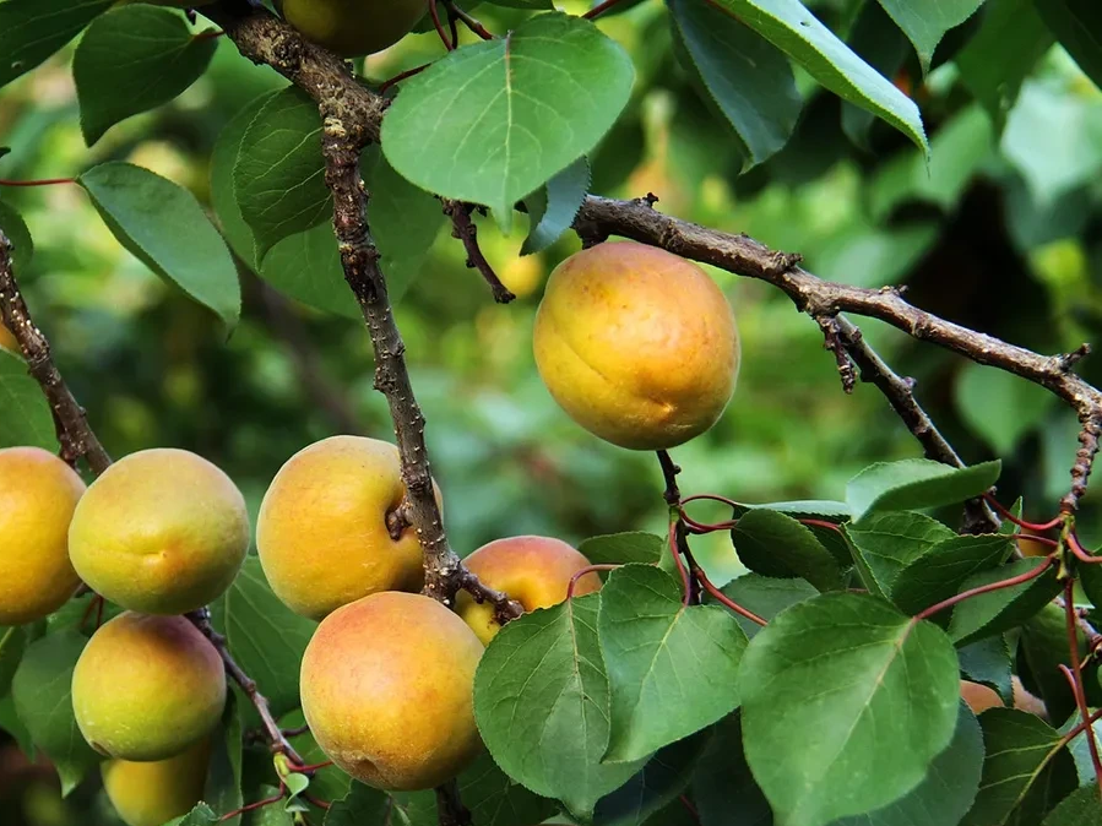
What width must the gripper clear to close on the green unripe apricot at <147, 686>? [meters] Roughly 0.039 meters.
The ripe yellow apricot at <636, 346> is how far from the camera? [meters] The camera is 0.480 meters from the ripe yellow apricot at <636, 346>.
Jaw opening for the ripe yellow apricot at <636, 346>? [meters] Just about 0.049 meters.
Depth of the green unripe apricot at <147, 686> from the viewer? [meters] It's roughly 0.539 meters from the lens.
